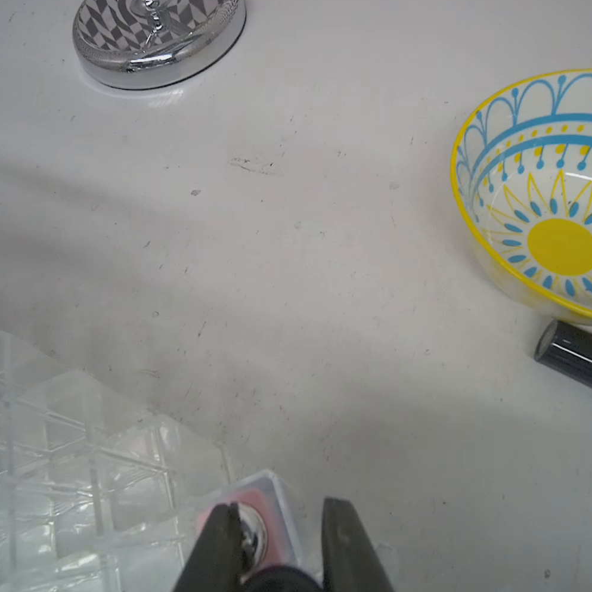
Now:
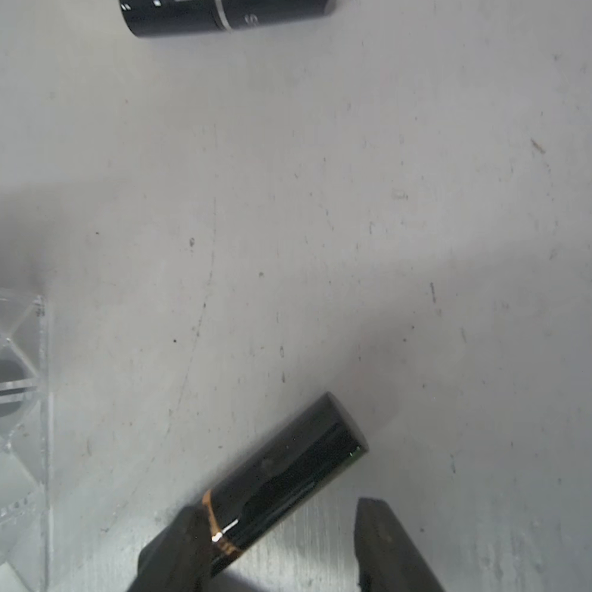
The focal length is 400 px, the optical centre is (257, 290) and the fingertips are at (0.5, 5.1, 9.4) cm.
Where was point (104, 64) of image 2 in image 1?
[478, 352]
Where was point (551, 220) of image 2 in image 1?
out of view
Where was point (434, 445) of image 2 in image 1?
out of view
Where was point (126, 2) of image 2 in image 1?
[557, 341]
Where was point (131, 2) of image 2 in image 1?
[559, 348]
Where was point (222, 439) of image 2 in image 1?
out of view
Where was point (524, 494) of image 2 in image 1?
out of view
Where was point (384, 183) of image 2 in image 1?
out of view
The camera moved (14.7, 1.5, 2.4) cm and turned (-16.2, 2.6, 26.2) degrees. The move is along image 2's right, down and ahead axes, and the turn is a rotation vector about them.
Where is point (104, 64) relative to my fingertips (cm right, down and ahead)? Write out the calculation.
In image 1: (478, 352)
Lens distortion: small
Corrected for the turn = (478, 352) rotated by (16.2, -2.6, -26.2) degrees = (441, 141)
Parallax in x = 441 - 104 = 337 px
Pixels from centre = 441 - 257 = 184 px
Depth = (focal length · move right - pixels from centre · move ahead) / parallax = (400 · 14.7 - 184 · 2.4) / 337 = (5880 - 441.6) / 337 = 5438.4 / 337 = 16.1 cm
Right of the camera ≈ -6.2 cm
Down from the camera ≈ -8.5 cm
Offset = (right, down, depth) - fingertips = (-6.2, -8.5, 16.1) - (0.5, 5.1, 9.4) = (-6.7, -13.6, 6.7) cm
Between the fingers? no
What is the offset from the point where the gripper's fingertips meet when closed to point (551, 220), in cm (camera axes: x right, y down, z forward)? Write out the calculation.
In image 1: out of view, so can't triangulate
Depth by eye ≈ 11.8 cm
Right of the camera ≈ 8.6 cm
Down from the camera ≈ -1.9 cm
Offset = (right, down, depth) - fingertips = (8.6, -1.9, 11.8) - (0.5, 5.1, 9.4) = (8.1, -7.0, 2.4) cm
Between the fingers? no
